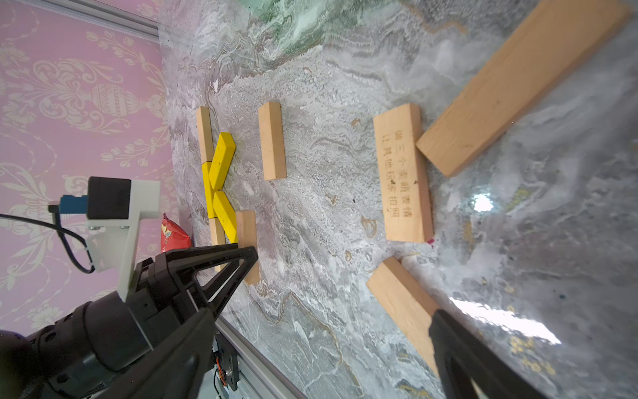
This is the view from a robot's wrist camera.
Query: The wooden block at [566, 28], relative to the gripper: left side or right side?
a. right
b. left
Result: a
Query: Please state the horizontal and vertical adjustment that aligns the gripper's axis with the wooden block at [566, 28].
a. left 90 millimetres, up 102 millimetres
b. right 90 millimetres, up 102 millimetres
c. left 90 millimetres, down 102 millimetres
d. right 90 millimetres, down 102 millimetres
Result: b
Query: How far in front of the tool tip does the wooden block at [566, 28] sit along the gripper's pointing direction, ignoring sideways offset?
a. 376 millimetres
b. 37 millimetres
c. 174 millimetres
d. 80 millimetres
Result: b
